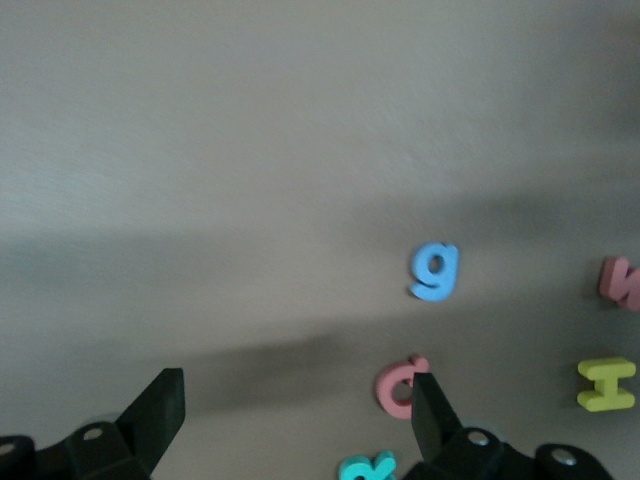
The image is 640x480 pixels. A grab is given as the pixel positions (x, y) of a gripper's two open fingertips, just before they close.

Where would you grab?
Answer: [[362, 369], [416, 386]]

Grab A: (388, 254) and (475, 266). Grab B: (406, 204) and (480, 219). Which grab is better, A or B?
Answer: A

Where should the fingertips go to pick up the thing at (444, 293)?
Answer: [[383, 240], [477, 299]]

